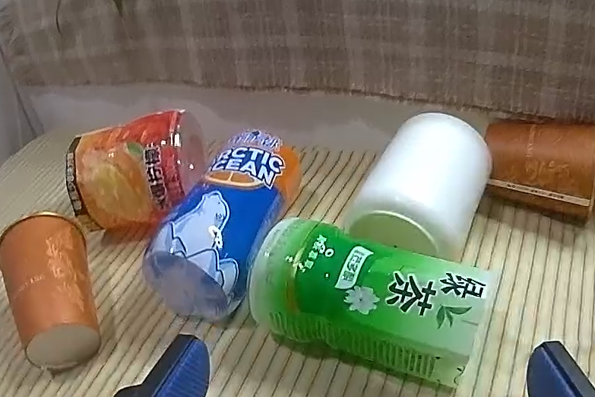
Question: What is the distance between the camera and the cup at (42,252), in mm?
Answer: ~239 mm.

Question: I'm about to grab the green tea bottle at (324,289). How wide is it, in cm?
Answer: ~6.1 cm.

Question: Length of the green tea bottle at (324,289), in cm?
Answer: ~11.3 cm.

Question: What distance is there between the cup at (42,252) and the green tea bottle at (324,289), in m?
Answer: ~0.182 m.

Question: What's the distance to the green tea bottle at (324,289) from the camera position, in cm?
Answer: ~21.9 cm.

